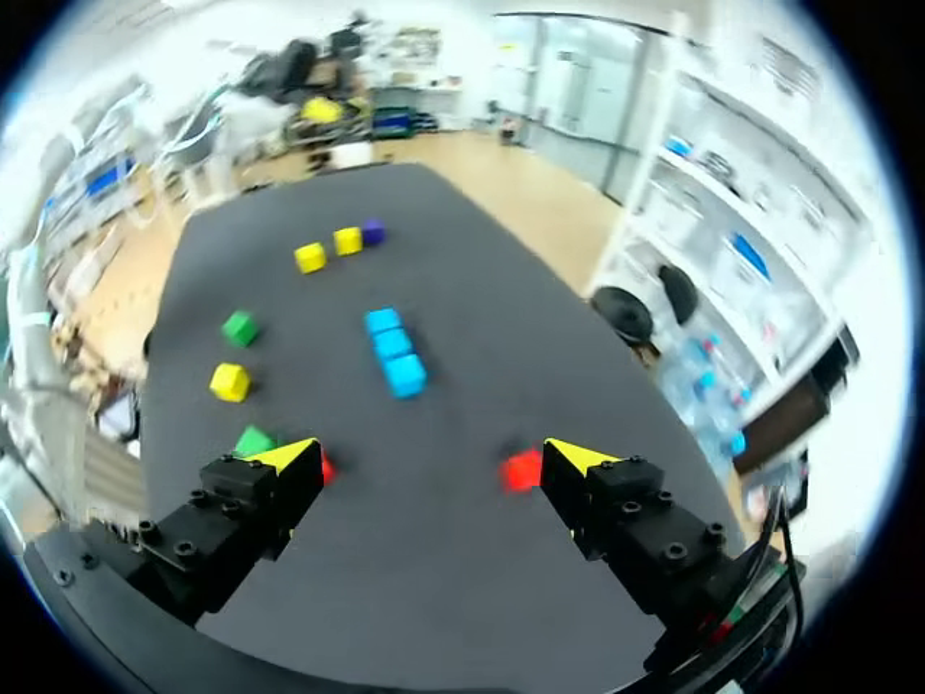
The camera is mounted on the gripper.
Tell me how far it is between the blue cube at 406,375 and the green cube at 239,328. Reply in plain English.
The vector from the blue cube at 406,375 to the green cube at 239,328 has a length of 8.7 in.

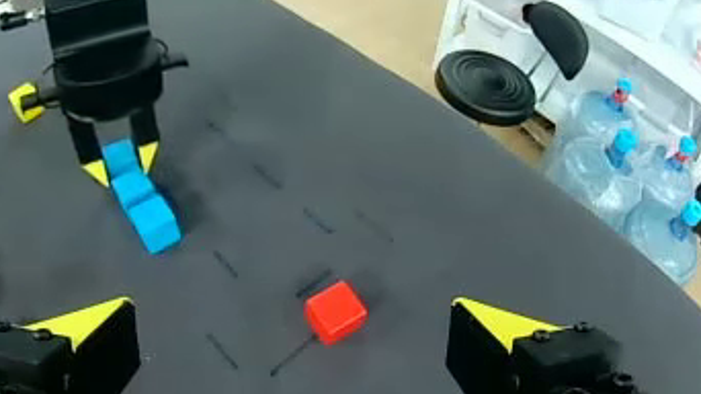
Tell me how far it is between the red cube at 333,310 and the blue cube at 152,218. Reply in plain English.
The vector from the red cube at 333,310 to the blue cube at 152,218 has a length of 6.1 in.

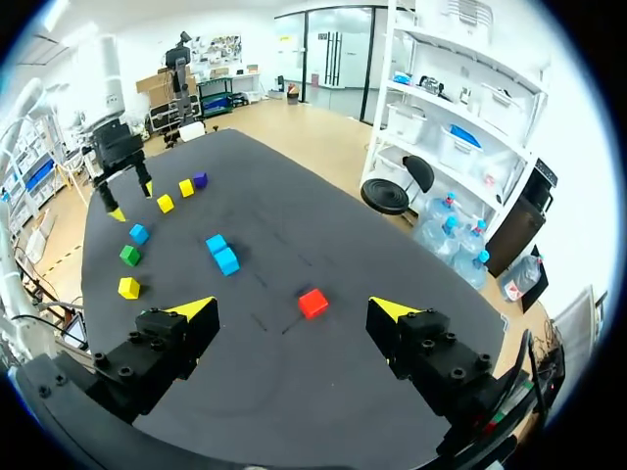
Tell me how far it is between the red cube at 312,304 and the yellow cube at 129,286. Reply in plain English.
The vector from the red cube at 312,304 to the yellow cube at 129,286 has a length of 12.4 in.

